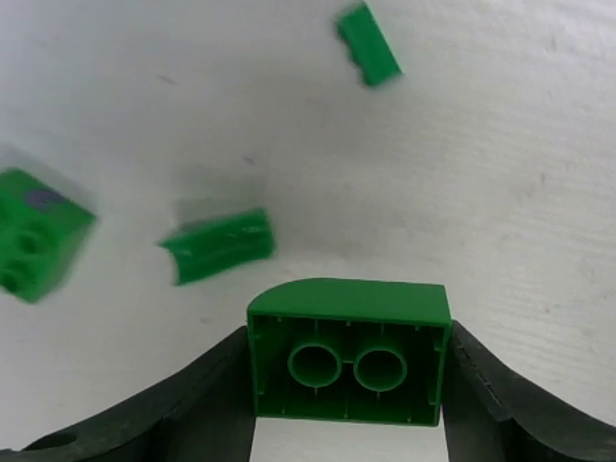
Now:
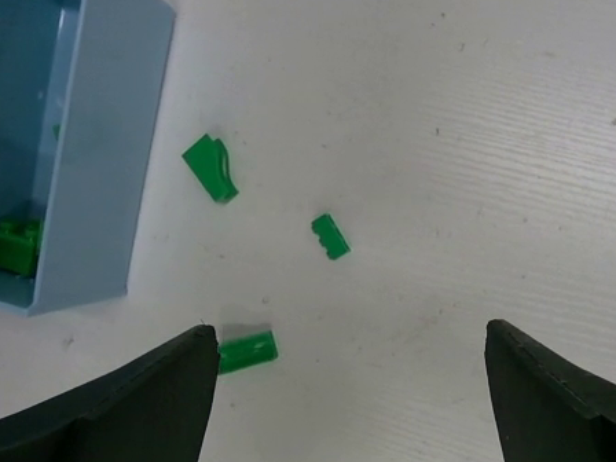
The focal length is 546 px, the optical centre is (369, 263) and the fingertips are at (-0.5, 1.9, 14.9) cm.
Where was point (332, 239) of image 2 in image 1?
[371, 53]
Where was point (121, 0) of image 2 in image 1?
out of view
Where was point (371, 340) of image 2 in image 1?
[426, 222]
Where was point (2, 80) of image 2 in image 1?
out of view
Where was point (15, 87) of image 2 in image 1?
out of view
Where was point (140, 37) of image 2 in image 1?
out of view
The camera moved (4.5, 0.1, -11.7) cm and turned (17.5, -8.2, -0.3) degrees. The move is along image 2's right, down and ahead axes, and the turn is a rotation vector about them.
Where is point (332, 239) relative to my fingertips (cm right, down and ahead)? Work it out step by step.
In image 1: (371, 53)
Lens distortion: small
Without the rotation = (371, 53) rotated by (-17.5, 8.2, 0.3) degrees = (448, 229)
Disparity in x = 448 - 332 = 116 px
Pixels from centre = 448 - 369 = 79 px
Depth = (focal length * move right - pixels from centre * move ahead) / disparity = (546 * 4.5 - 79 * (-11.7)) / 116 = (2457 - (-924.3)) / 116 = 3381.3 / 116 = 29.1 cm
Right of the camera = (x - centre x) * depth / focal length = (332 - 369) * 29.1 / 546 = -2.0 cm
Down from the camera = (y - centre y) * depth / focal length = (239 - 263) * 29.1 / 546 = -1.3 cm
Offset = (right, down, depth) - fingertips = (-2.0, -1.3, 29.1) - (-0.5, 1.9, 14.9) = (-1.5, -3.2, 14.2) cm
Between the fingers? no
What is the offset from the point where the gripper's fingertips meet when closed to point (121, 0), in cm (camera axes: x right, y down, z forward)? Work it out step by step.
In image 1: out of view, so can't triangulate
Depth by eye ≈ 25.1 cm
Right of the camera ≈ -11.6 cm
Down from the camera ≈ -12.3 cm
Offset = (right, down, depth) - fingertips = (-11.6, -12.3, 25.1) - (-0.5, 1.9, 14.9) = (-11.1, -14.2, 10.2) cm
Between the fingers? no
